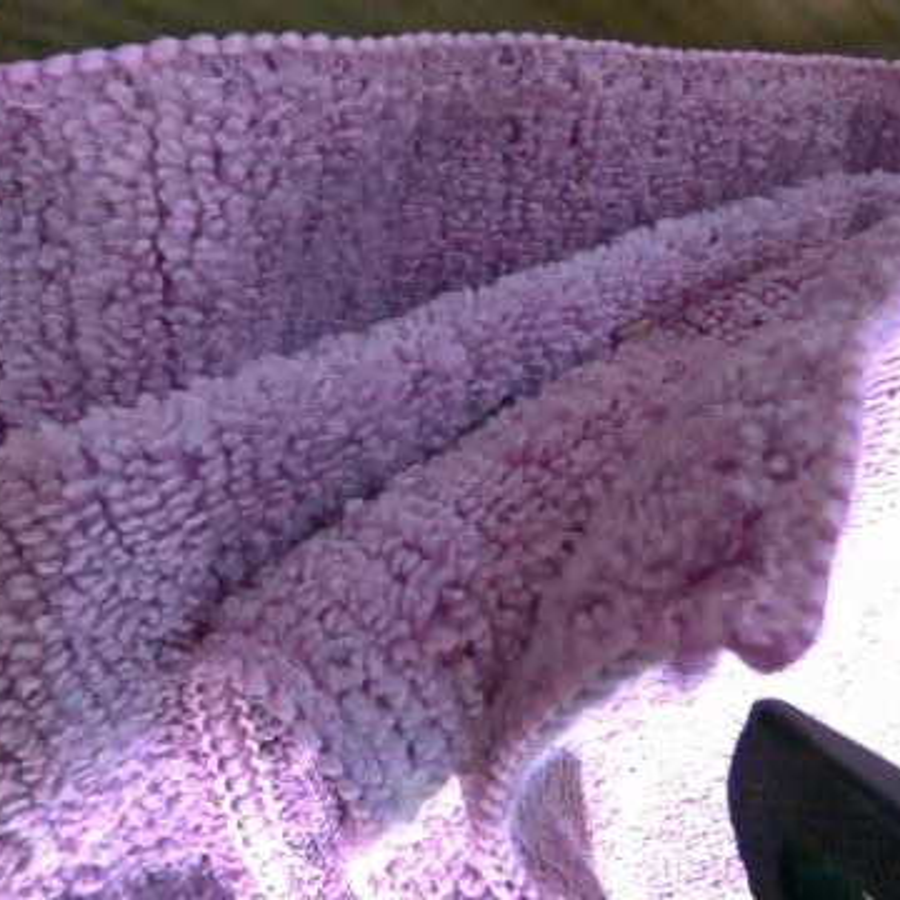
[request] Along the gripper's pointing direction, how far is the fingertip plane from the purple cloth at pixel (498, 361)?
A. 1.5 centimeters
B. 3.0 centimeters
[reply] A.
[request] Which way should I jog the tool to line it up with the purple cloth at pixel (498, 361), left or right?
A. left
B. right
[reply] B.
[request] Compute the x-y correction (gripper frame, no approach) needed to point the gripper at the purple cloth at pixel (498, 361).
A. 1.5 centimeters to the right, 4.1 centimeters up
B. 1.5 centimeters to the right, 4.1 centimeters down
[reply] A.
